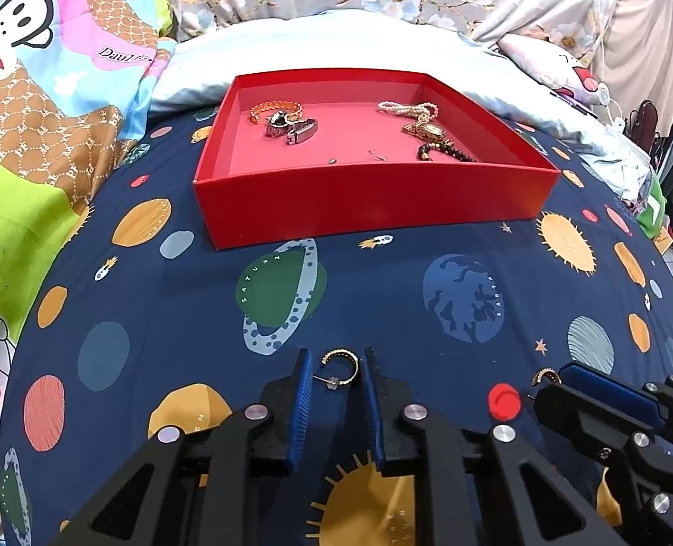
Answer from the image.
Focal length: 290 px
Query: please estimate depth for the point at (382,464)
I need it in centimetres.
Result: 6.3 centimetres.
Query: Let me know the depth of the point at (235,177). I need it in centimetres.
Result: 12.6 centimetres.
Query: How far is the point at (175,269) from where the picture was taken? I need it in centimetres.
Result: 15.3 centimetres.
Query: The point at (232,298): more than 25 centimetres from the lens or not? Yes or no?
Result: No.
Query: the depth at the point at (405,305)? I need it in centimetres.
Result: 14.5 centimetres.
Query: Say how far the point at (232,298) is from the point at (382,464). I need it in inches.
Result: 4.3 inches.
